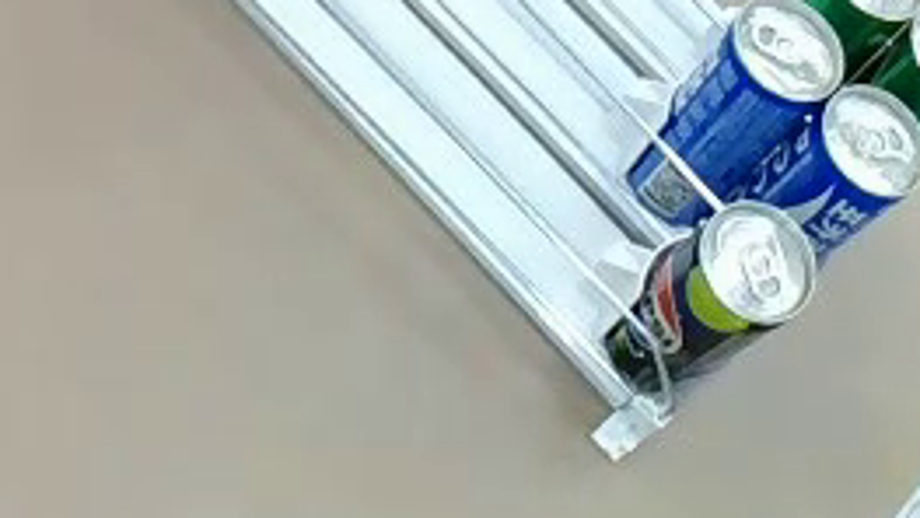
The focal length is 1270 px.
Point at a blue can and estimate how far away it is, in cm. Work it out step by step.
Pixel: (851, 162)
Edges: (806, 127), (883, 208)
Apparent size = sqrt((883 - 806)**2 + (208 - 127)**2) = 112 px
Physical size ~ 4.7 cm
Depth = focal length * physical size / apparent size = 1270 * 4.7 / 112 = 53.3 cm
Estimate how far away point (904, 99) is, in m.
0.544
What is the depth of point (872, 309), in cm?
64.5
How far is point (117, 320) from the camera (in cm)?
55.7
